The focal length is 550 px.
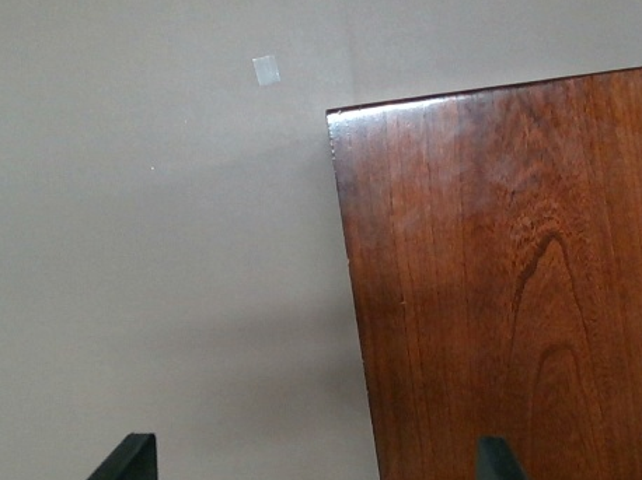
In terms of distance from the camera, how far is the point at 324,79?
59.4 centimetres

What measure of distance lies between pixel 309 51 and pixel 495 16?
0.678 feet

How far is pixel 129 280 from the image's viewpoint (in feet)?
2.059

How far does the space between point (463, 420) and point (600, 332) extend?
5.02 inches

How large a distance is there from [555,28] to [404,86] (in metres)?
0.178

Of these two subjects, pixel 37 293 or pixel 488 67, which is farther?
pixel 37 293

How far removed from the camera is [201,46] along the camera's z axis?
594 mm

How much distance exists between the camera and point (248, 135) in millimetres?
604

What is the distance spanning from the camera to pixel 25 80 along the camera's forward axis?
1.978 feet

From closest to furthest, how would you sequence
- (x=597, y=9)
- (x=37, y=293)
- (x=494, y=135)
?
(x=494, y=135) < (x=597, y=9) < (x=37, y=293)

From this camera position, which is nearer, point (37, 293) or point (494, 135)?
point (494, 135)

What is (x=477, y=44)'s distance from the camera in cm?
58.5

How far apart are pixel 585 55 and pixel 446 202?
1.064 ft

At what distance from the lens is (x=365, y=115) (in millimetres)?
393

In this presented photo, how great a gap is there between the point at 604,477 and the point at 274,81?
0.493 meters

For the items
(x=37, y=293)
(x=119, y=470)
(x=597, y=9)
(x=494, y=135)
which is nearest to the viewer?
(x=119, y=470)

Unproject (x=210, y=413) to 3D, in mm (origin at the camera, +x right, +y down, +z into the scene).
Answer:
(-129, 204, 644)

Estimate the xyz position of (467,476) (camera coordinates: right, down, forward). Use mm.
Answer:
(117, 190, 426)

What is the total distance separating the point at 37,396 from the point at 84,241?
195 millimetres

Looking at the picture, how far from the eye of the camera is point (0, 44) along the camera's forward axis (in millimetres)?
599

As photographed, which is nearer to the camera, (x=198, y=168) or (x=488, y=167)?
(x=488, y=167)

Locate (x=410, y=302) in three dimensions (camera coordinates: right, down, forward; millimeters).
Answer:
(68, 48, 409)

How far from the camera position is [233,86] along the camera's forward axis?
59.8cm
